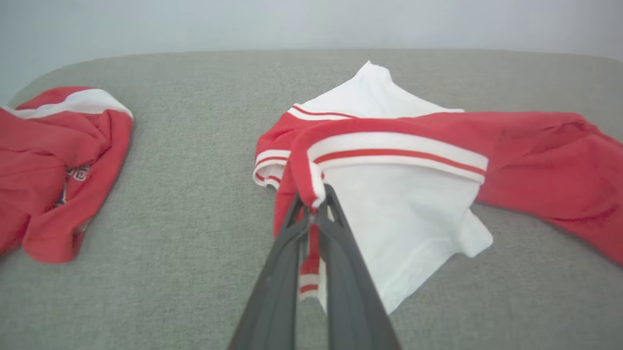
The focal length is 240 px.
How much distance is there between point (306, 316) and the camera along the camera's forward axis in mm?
151

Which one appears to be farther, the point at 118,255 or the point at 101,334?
the point at 118,255

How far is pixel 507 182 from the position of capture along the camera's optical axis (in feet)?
0.60

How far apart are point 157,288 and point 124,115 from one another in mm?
164

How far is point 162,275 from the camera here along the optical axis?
0.526 ft

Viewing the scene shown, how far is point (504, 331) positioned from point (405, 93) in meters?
0.23

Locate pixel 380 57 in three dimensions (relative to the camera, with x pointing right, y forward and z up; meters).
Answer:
(0.090, 0.313, 0.171)

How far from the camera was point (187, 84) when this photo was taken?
0.27 m

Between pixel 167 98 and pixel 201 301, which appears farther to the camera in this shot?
pixel 167 98

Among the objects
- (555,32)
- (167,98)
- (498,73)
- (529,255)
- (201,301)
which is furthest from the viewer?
(555,32)

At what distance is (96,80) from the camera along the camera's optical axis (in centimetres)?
27.6

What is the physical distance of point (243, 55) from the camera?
0.30 metres

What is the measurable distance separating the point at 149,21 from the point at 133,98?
0.27m

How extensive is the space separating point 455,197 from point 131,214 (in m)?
0.23

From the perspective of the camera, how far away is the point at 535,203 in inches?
7.22

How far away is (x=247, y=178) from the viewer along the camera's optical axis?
0.20 meters

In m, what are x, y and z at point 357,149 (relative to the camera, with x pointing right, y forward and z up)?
(0.024, 0.132, 0.020)

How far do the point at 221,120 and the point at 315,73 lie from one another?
12.7 cm

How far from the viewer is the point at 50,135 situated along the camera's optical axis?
17.3 cm

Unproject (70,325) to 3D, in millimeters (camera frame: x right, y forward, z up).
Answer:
(-161, 145, -93)

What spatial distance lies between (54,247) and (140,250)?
0.06 meters

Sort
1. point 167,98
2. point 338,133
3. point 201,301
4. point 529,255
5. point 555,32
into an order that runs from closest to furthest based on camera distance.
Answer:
point 338,133
point 201,301
point 529,255
point 167,98
point 555,32

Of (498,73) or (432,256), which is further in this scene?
(498,73)
